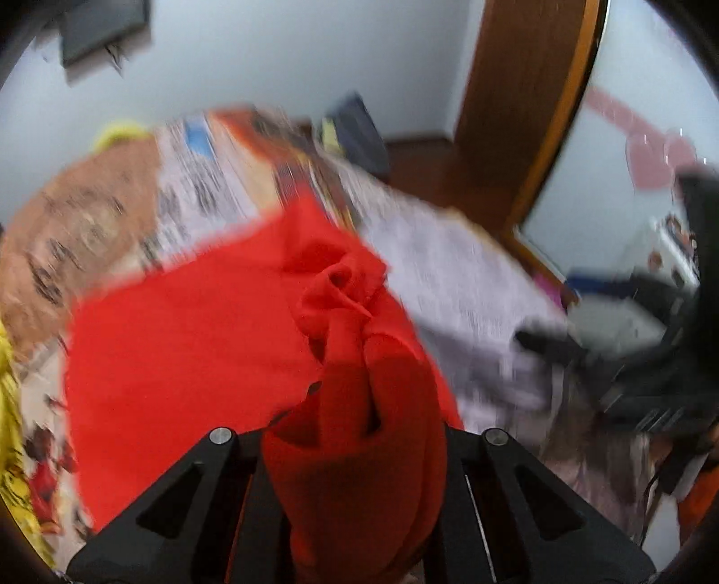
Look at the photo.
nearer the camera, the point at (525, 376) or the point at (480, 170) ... The point at (525, 376)
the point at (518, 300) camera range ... 9.7 inches
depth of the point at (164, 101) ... 27.9 inches
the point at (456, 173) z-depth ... 61.2 inches
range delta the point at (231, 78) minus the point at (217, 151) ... 18.2 inches
